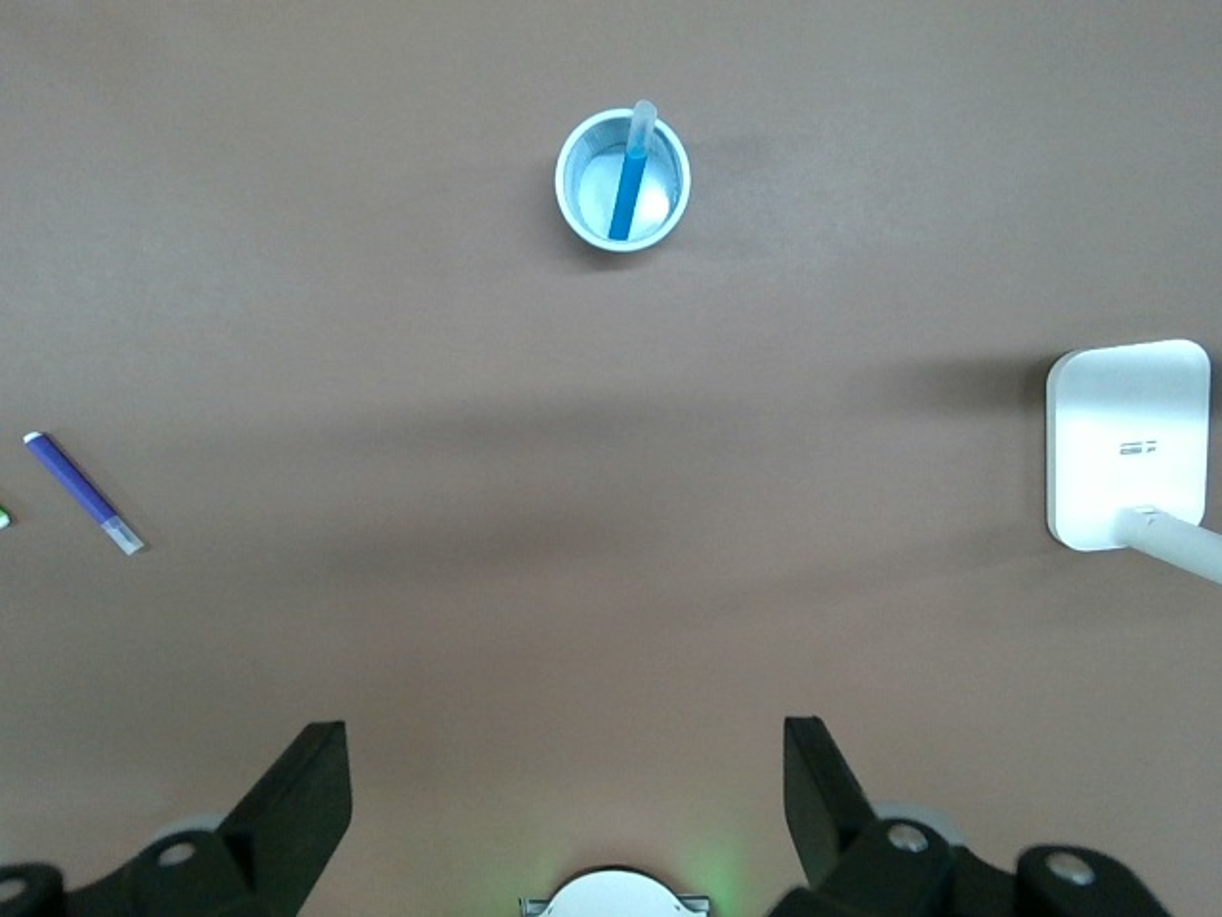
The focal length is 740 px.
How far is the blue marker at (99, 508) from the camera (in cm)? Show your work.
Actual span ≈ 13.1 cm
Endpoints: (31, 434), (136, 549)
Span in pixels = √((136 − 31)² + (549 − 434)²) = 156 px
Distance = focal length × actual span ÷ span in pixels = 740 × 13.1 ÷ 156 = 62.1 cm
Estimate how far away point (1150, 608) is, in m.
0.641
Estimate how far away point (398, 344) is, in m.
0.616
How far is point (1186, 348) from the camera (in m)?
0.579
